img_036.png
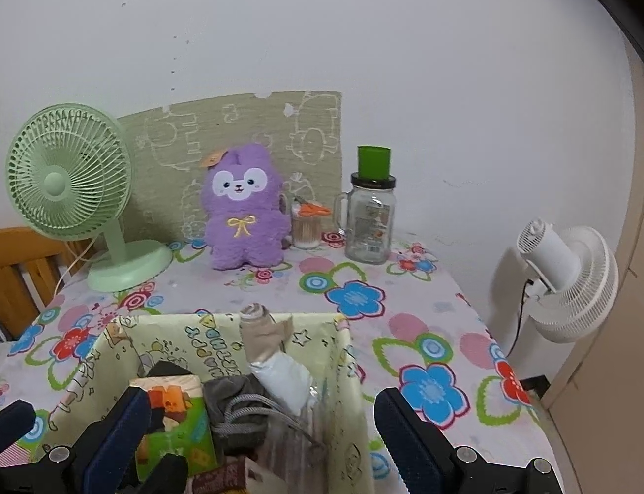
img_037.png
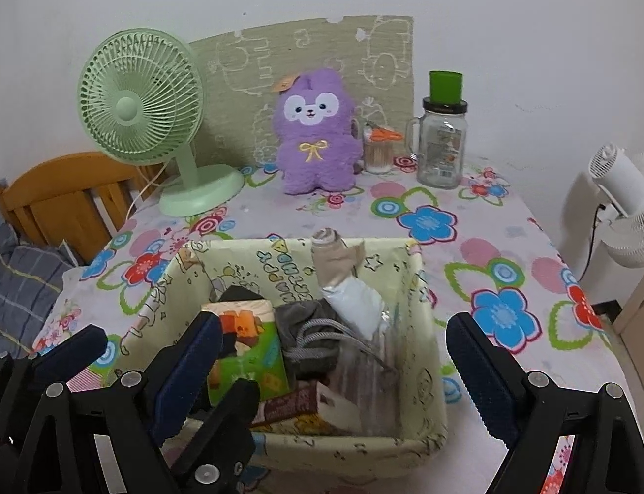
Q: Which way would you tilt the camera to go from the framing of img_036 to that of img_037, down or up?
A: down
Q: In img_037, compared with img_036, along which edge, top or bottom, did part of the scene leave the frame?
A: top
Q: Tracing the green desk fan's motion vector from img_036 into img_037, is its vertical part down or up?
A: up
